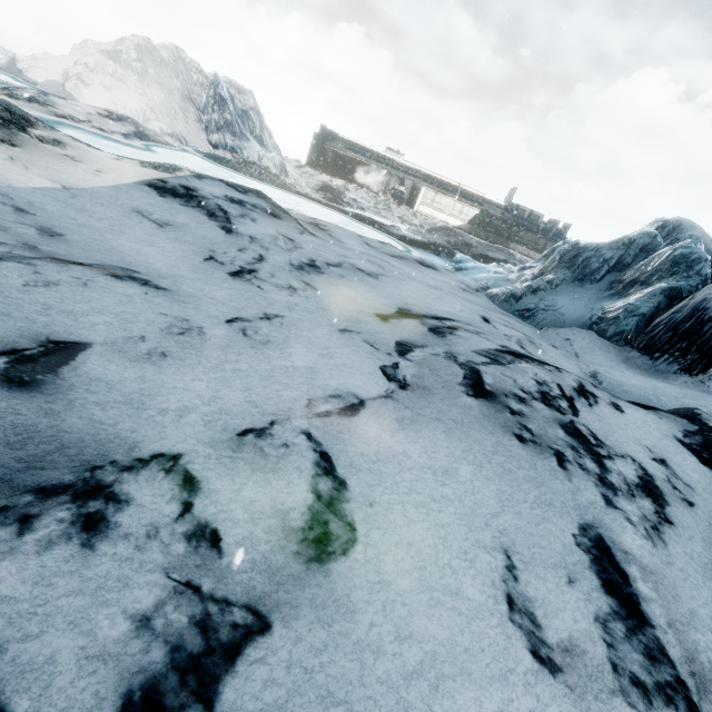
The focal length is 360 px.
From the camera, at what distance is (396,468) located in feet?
10.5

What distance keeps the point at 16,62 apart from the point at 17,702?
36.4m

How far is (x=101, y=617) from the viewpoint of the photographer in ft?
4.83

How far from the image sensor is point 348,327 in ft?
18.7

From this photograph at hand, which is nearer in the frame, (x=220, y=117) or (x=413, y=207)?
(x=220, y=117)

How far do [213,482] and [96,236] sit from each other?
209 inches

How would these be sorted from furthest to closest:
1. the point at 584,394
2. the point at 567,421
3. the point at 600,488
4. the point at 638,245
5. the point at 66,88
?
the point at 66,88, the point at 638,245, the point at 584,394, the point at 567,421, the point at 600,488

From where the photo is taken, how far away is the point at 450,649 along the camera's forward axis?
6.85 ft

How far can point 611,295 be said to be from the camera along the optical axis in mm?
11828

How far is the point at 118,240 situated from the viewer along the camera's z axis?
580 cm

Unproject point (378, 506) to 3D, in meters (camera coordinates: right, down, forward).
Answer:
(0.18, 1.17, 2.76)

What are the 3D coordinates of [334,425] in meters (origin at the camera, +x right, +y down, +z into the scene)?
(-0.20, 0.65, 3.35)

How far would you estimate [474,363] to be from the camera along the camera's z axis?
5.57 meters

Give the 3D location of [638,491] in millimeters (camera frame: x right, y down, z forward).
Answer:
(3212, 1540, 4055)

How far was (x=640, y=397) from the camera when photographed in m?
7.62

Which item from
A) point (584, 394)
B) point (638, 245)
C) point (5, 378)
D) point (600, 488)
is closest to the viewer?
point (5, 378)

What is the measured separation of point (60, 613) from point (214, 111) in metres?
35.9

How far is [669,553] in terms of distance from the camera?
338cm

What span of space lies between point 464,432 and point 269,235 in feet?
22.4

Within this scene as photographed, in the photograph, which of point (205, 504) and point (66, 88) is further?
point (66, 88)

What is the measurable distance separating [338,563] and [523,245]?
1867 inches

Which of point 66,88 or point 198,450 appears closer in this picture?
point 198,450

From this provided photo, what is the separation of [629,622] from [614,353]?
948 centimetres
